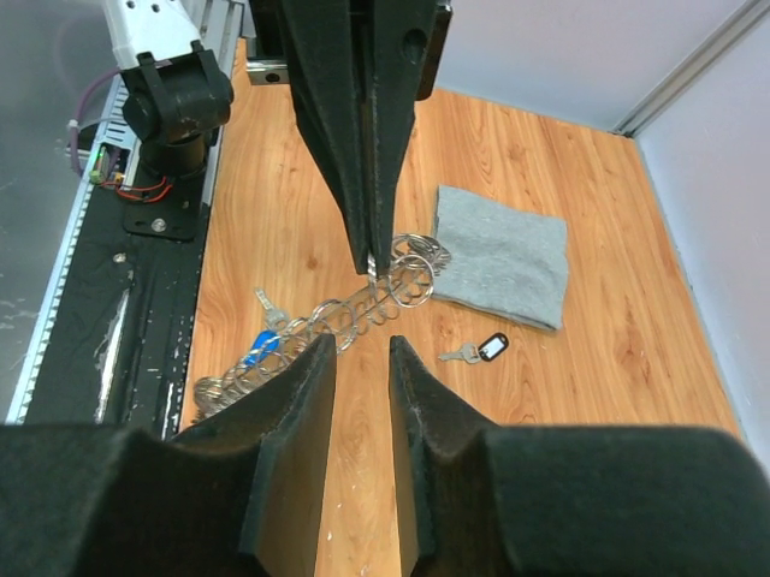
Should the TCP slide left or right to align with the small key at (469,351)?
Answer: right
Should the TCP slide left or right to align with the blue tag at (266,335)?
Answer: left
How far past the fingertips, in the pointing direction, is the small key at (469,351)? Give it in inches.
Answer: 8.4 in
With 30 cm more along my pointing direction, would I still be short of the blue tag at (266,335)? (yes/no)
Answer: no
